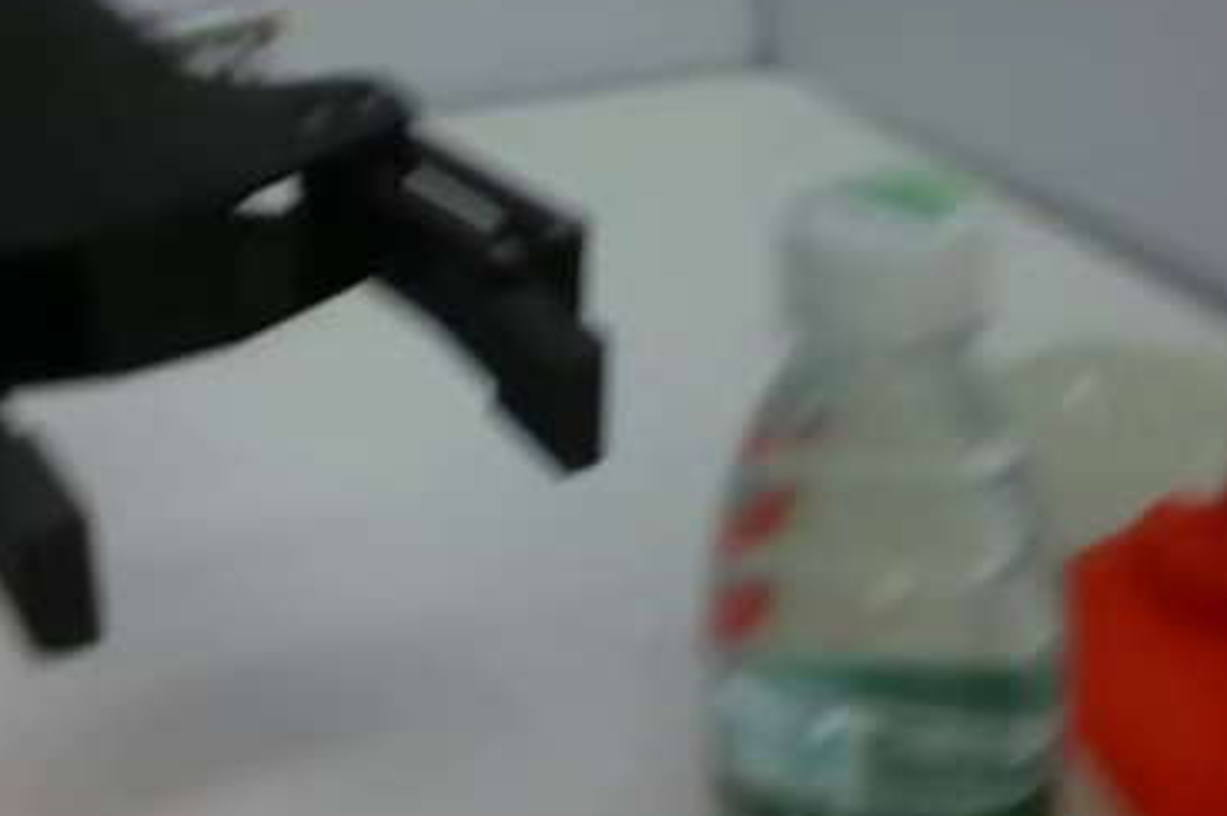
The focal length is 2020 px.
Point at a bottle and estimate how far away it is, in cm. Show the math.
Pixel: (884, 590)
Edges: (713, 571), (1058, 571)
Span in pixels = 1058 - 713 = 345 px
Actual span ≈ 5.5 cm
Distance = focal length · actual span / span in pixels = 2020 · 5.5 / 345 = 32.2 cm
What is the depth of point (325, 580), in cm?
54.6
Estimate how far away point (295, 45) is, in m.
0.876
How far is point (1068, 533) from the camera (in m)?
0.525
